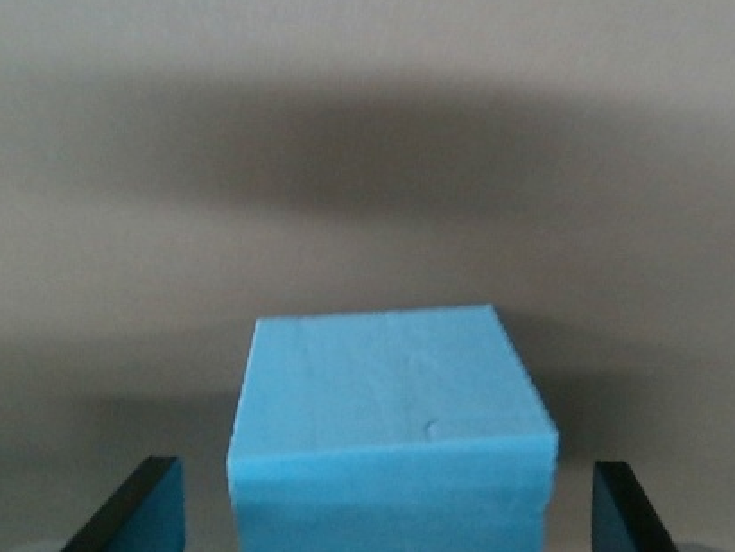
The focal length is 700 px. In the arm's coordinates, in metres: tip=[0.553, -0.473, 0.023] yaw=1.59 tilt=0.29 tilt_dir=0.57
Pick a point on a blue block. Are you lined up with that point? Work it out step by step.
Blue block: pixel (389, 465)
Where the gripper would land: (390, 474)
Offset right in the image ≈ -0.002 m
Offset up in the image ≈ 0.030 m
Image right, in the arm's axes = (cos(yaw), sin(yaw)) = (cos(1.59), sin(1.59)) = (-0.019, 1.000)
Image up, in the arm's axes = (-sin(yaw), cos(yaw)) = (-1.000, -0.019)
Move = offset right × image right + offset up × image up = -0.002 × (-0.019, 1.000) + 0.030 × (-1.000, -0.019) = (-0.030, -0.003) m
Goal = tip + move = (0.553, -0.473) + (-0.030, -0.003) = (0.523, -0.476) m
Length of the move = √((-0.030)² + (-0.003)²) = 0.030 m
Lined up (within 0.02 m)? 0.030 ≥ 0.02, so no
